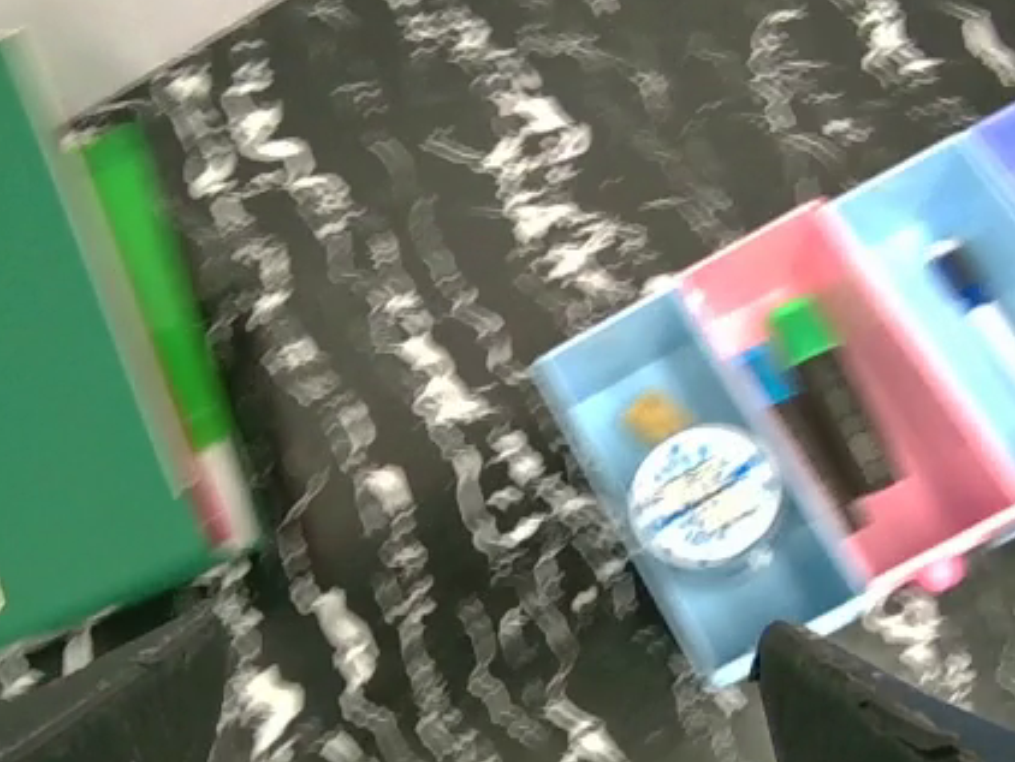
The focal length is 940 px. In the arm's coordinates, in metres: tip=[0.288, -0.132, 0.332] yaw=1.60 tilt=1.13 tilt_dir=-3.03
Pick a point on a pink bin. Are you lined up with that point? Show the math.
Pink bin: at (963, 493)
Going straight down, the gripper lands at: (613, 716)
Error right in the picture ≈ 0.164 m
Error up in the picture ≈ 0.098 m
Picture right, in the arm's axes = (cos(yaw), sin(yaw)) = (cos(1.60), sin(1.60)) = (-0.029, 1.000)
Picture up, in the arm's axes = (-sin(yaw), cos(yaw)) = (-1.000, -0.029)
Move = error right × picture right + error up × picture up = 0.164 × (-0.029, 1.000) + 0.098 × (-1.000, -0.029) = (-0.103, 0.161) m
Target = tip + move = (0.288, -0.132) + (-0.103, 0.161) = (0.185, 0.029) m
Distance to move = √((-0.103)² + 0.161²) = 0.191 m
Lined up (within 0.02 m)? 0.191 ≥ 0.02, so no
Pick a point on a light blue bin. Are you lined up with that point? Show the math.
Light blue bin: at (640, 349)
Going straight down, the gripper lands at: (613, 716)
Error right in the picture ≈ 0.020 m
Error up in the picture ≈ 0.180 m
Picture right, in the arm's axes = (cos(yaw), sin(yaw)) = (cos(1.60), sin(1.60)) = (-0.029, 1.000)
Picture up, in the arm's axes = (-sin(yaw), cos(yaw)) = (-1.000, -0.029)
Move = error right × picture right + error up × picture up = 0.020 × (-0.029, 1.000) + 0.180 × (-1.000, -0.029) = (-0.181, 0.015) m
Target = tip + move = (0.288, -0.132) + (-0.181, 0.015) = (0.107, -0.117) m
Distance to move = √((-0.181)² + 0.015²) = 0.182 m
Lined up (within 0.02 m)? 0.182 ≥ 0.02, so no
